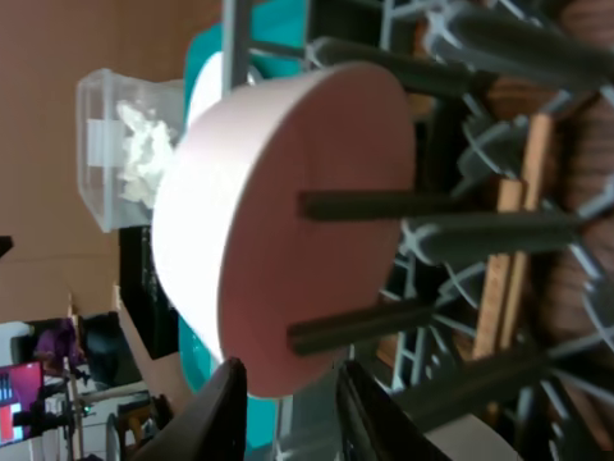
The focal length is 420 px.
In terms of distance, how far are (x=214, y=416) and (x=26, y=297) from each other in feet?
3.457

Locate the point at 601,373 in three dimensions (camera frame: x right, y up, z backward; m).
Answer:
(0.104, -0.050, -0.150)

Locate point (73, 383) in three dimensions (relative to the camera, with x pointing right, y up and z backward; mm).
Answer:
(-1537, -1006, -2647)

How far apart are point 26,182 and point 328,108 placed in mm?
950

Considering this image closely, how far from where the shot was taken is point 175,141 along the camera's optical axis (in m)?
0.526

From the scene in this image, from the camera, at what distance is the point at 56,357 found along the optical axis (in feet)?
9.497

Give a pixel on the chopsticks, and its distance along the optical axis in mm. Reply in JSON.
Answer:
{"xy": [495, 292], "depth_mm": 159}

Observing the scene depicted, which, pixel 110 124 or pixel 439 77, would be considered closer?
pixel 439 77

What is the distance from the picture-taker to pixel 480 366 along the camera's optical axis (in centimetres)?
15.2

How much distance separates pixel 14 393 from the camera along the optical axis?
2.513m

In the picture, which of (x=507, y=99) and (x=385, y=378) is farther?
(x=385, y=378)

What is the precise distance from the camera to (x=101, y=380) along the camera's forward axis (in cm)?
305.9

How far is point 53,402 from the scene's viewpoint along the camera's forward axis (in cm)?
242.7

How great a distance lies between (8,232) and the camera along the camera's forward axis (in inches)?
33.70

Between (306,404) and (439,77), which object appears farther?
(306,404)

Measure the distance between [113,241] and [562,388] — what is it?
1.003m

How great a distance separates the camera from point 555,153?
0.158 metres

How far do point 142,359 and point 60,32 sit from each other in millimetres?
689
